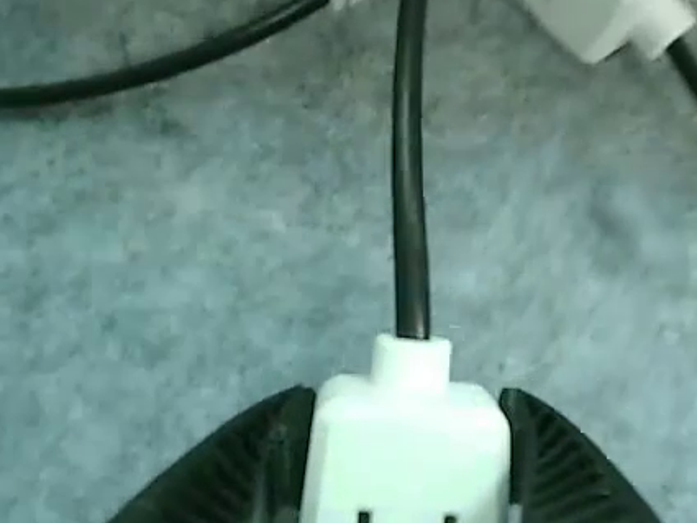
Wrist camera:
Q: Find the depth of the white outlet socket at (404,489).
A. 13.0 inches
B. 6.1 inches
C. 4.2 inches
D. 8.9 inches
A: C. 4.2 inches
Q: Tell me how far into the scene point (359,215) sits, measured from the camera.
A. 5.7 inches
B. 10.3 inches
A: A. 5.7 inches
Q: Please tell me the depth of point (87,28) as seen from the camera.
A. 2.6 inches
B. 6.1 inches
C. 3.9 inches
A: B. 6.1 inches
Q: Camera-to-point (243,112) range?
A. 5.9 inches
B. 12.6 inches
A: A. 5.9 inches
